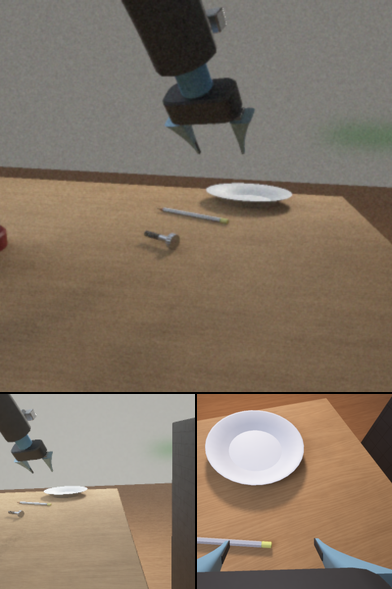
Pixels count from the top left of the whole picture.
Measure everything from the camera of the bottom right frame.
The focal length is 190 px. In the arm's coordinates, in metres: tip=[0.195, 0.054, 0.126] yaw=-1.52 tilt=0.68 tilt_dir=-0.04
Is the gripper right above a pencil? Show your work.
Pencil: at (221, 541)
Spot straight below the gripper: (265, 564)
Offset right in the picture ≈ -0.057 m
Offset up in the picture ≈ 0.026 m
Picture right, in the arm's axes = (cos(yaw), sin(yaw)) = (cos(-1.52), sin(-1.52)) = (0.051, -0.999)
Picture up, in the arm's axes = (-sin(yaw), cos(yaw)) = (0.999, 0.051)
Move = offset right · picture right + offset up · picture up = -0.057 · (0.051, -0.999) + 0.026 · (0.999, 0.051) = (0.023, 0.058) m
New position = tip + move = (0.195, 0.054) + (0.023, 0.058) = (0.218, 0.112) m
Length of the move = √(0.023² + 0.058²) = 0.062 m
Lined up (within 0.02 m)? 0.062 ≥ 0.02, so no
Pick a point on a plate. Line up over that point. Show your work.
Plate: at (254, 447)
Spot straight below the gripper: (265, 564)
Offset right in the picture ≈ -0.019 m
Offset up in the picture ≈ 0.184 m
Picture right, in the arm's axes = (cos(yaw), sin(yaw)) = (cos(-1.52), sin(-1.52)) = (0.051, -0.999)
Picture up, in the arm's axes = (-sin(yaw), cos(yaw)) = (0.999, 0.051)
Move = offset right · picture right + offset up · picture up = -0.019 · (0.051, -0.999) + 0.184 · (0.999, 0.051) = (0.183, 0.028) m
New position = tip + move = (0.195, 0.054) + (0.183, 0.028) = (0.378, 0.082) m
Length of the move = √(0.183² + 0.028²) = 0.185 m
Lined up already (within 0.02 m)? 0.185 ≥ 0.02, so no
